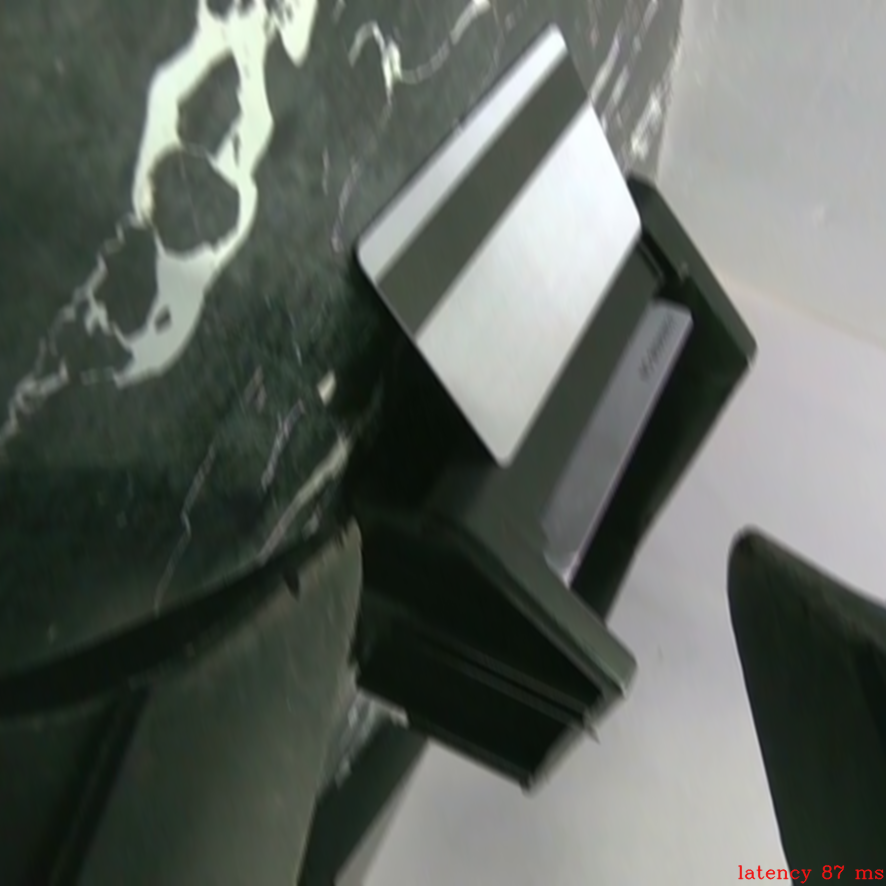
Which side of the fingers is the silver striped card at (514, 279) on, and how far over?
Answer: Left: 0.2 inches
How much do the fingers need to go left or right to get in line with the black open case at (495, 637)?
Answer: Left: 0.4 inches
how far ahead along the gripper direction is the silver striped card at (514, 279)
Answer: 2.0 inches
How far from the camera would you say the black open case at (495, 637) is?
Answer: 7.4 inches
